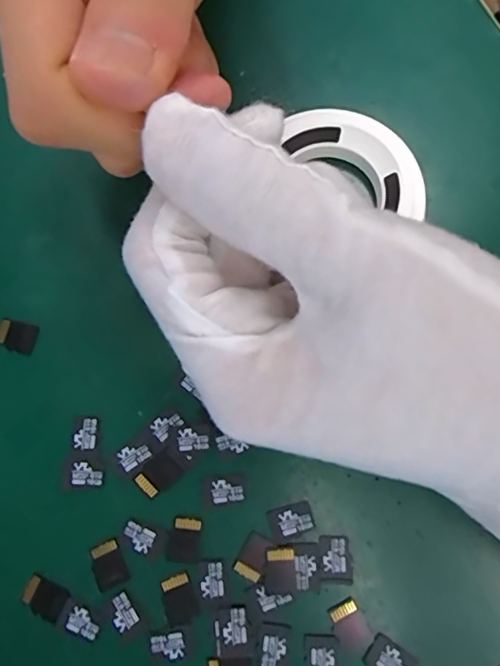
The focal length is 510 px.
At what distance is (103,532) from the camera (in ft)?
0.581

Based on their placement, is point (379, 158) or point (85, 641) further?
point (379, 158)

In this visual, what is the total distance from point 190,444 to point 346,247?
0.343ft

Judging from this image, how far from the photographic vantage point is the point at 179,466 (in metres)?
0.180

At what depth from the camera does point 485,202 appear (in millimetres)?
306

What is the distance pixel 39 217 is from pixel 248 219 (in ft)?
0.414

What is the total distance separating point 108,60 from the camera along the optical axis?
0.341ft

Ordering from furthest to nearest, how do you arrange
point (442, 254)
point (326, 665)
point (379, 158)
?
point (379, 158) > point (326, 665) > point (442, 254)

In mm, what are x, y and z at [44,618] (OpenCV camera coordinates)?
(-68, 95, 171)

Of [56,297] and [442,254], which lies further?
[56,297]

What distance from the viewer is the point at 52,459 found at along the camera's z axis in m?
0.182

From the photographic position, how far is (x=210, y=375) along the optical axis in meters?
0.121

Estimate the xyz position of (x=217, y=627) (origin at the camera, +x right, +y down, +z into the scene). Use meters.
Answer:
(-0.011, 0.097, 0.169)

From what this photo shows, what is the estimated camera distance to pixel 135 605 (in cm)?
17.2

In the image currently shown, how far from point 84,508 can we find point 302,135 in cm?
15.6

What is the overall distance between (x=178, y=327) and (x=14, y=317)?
0.100 meters

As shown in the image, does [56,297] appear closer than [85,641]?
No

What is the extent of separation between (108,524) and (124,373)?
5.3 cm

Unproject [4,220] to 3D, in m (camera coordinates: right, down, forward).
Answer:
(-0.096, -0.044, 0.201)

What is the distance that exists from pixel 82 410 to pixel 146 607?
2.76 inches

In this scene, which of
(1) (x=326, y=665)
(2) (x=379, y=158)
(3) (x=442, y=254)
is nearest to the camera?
(3) (x=442, y=254)

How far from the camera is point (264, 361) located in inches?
4.58

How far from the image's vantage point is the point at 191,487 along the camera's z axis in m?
0.179
